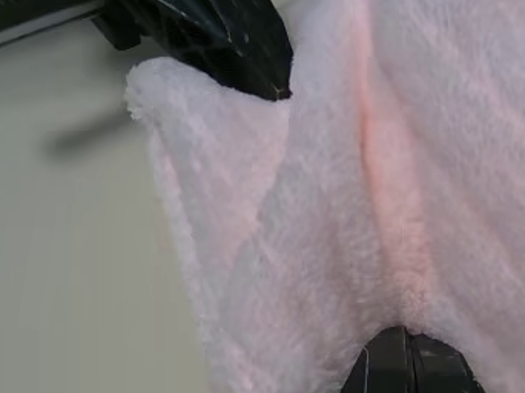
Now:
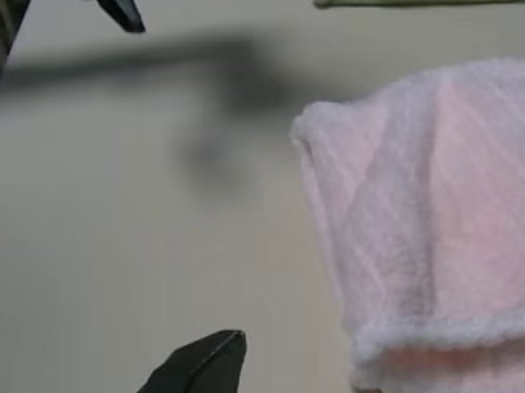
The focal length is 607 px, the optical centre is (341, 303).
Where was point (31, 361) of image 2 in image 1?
out of view
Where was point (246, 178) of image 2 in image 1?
[70, 171]
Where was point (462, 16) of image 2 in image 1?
out of view
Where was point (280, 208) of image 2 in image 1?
[123, 218]
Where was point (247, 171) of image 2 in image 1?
[73, 157]
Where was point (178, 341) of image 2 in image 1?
out of view
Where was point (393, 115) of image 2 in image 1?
moved
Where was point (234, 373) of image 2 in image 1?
on the gripper
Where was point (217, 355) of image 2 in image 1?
on the gripper
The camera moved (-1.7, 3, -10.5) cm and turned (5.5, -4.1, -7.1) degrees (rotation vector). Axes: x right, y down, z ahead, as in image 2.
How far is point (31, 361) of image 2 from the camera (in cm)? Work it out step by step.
Same point in image 1: out of view, so can't triangulate
Depth ≈ 21.5 cm
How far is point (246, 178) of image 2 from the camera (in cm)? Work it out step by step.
Same point in image 1: (70, 171)
Lens distortion: small
With the camera's turn undone = (70, 171) rotated by (-5.5, 4.1, 7.1) degrees = (139, 205)
Shift in x = 139 − 246 = -107 px
Pixels from centre = 139 − 341 = -202 px
Depth = (focal length × move right − pixels from centre × move ahead) / shift = (607 × (-1.7) − (-202) × (-10.5)) / (-107) = (-1031.9 − 2121) / (-107) = -3152.9 / (-107) = 29.5 cm
